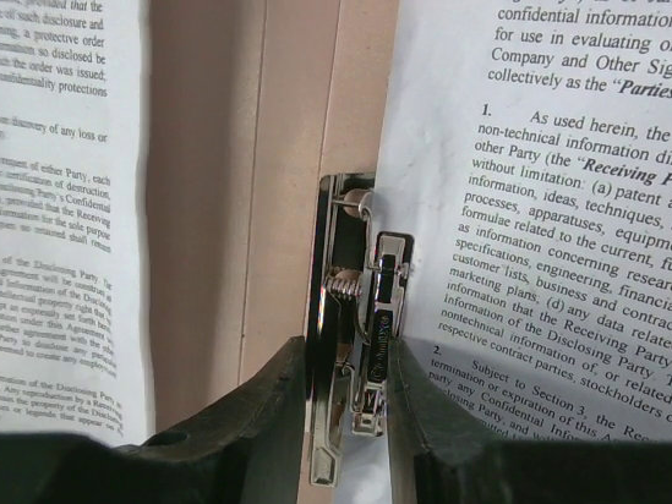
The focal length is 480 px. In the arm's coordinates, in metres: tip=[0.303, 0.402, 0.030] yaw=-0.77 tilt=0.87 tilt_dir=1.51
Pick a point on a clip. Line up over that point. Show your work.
Clip: at (355, 306)
Spot straight below the gripper: (347, 350)
Offset right in the image ≈ 0.004 m
Offset up in the image ≈ 0.015 m
Image right, in the arm's axes = (cos(yaw), sin(yaw)) = (cos(-0.77), sin(-0.77)) = (0.718, -0.696)
Image up, in the arm's axes = (-sin(yaw), cos(yaw)) = (0.696, 0.718)
Move = offset right × image right + offset up × image up = 0.004 × (0.718, -0.696) + 0.015 × (0.696, 0.718) = (0.013, 0.008) m
Target = tip + move = (0.303, 0.402) + (0.013, 0.008) = (0.316, 0.410) m
Length of the move = √(0.013² + 0.008²) = 0.015 m
Lined up before moving (within 0.02 m)? 0.015 < 0.02, so yes
